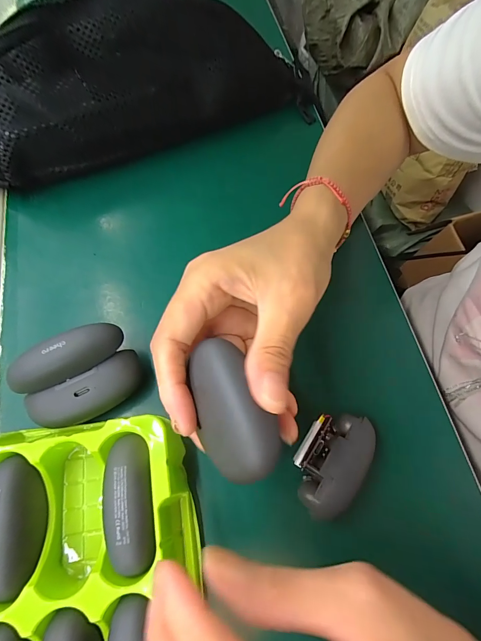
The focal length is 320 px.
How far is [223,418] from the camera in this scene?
145 millimetres

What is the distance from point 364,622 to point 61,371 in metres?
0.19

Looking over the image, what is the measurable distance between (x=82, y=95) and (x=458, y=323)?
36.5 cm

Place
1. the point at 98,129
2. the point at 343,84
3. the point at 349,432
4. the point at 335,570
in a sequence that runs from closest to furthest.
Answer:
the point at 335,570
the point at 349,432
the point at 98,129
the point at 343,84

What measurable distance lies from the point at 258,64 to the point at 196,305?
28.2 cm

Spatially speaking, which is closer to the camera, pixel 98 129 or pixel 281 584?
pixel 281 584

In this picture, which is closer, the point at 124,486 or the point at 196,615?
the point at 196,615

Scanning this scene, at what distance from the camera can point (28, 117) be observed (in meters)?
0.24

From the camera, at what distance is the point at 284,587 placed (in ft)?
0.38

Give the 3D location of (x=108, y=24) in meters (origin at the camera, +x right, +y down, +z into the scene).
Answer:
(-0.099, -0.221, 0.252)

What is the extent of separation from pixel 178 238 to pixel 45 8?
0.21 m

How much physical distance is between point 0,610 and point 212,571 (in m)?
0.12

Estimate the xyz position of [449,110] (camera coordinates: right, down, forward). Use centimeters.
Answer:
(15.1, -15.0, 22.9)

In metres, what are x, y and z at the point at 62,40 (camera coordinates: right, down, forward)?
(-0.131, -0.208, 0.250)

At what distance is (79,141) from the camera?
26.3 centimetres

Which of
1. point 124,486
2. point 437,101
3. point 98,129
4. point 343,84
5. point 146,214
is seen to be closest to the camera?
point 124,486

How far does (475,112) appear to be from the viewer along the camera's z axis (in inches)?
8.54

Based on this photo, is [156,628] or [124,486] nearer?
[156,628]

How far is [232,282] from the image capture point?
0.16 metres

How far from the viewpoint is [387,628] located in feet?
0.34

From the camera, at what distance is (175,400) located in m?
0.15

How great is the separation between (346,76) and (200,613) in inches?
46.45

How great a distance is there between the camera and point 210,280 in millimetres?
159
